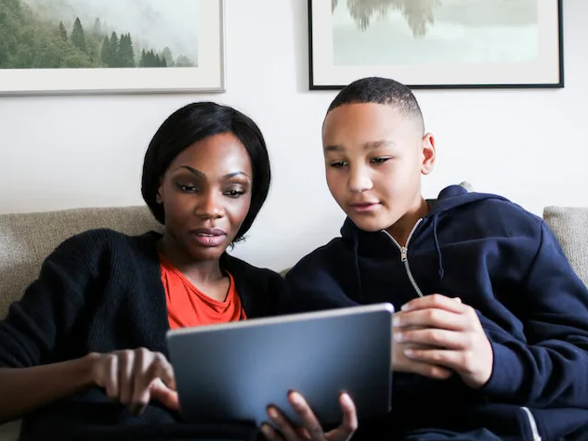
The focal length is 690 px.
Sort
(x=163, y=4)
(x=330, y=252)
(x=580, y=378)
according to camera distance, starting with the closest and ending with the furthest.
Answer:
(x=580, y=378) < (x=330, y=252) < (x=163, y=4)

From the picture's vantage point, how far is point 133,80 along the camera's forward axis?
1882 millimetres

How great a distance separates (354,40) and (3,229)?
3.43ft

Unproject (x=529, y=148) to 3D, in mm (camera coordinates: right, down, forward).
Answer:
(679, -209, 1988)

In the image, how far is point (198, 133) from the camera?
1.42 metres

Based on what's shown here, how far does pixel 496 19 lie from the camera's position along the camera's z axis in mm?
1955

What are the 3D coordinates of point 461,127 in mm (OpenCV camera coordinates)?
(478, -265, 1967)

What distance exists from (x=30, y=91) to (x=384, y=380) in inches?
51.7

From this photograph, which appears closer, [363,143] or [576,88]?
[363,143]

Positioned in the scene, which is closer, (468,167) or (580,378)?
(580,378)

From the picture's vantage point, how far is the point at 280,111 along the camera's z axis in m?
1.93

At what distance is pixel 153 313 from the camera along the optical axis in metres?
1.29

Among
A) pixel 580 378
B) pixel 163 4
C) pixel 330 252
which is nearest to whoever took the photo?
pixel 580 378

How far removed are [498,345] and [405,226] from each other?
37 cm

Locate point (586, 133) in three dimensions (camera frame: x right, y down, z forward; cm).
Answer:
(85, -25, 200)

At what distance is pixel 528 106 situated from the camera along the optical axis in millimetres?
1981

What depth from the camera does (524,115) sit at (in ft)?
6.50

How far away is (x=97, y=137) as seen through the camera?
188cm

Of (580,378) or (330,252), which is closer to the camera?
(580,378)

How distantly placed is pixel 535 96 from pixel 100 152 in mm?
1237

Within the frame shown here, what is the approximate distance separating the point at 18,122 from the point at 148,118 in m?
0.34

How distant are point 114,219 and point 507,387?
3.09ft

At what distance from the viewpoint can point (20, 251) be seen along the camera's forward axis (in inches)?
59.1
